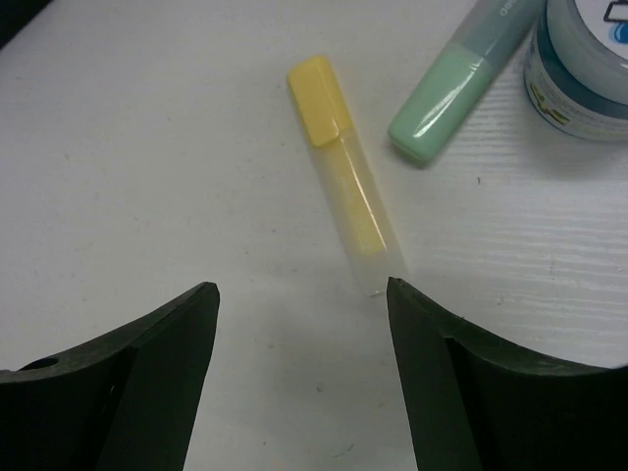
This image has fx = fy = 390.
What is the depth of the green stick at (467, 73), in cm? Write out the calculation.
True size ~ 2.4 cm
Edges: (440, 54), (487, 87)
Size in pixels = sqrt((487 - 440)**2 + (87 - 54)**2) = 57 px
Depth = focal length * true size / size in pixels = 390 * 2.4 / 57 = 16.4 cm
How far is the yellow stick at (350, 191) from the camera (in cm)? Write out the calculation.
True size ~ 11.2 cm
Edges: (303, 62), (385, 284)
Size in pixels = sqrt((385 - 303)**2 + (284 - 62)**2) = 237 px
Depth = focal length * true size / size in pixels = 390 * 11.2 / 237 = 18.4 cm
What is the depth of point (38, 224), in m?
0.286
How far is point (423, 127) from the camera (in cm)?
16.0
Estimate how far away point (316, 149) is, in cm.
18.3
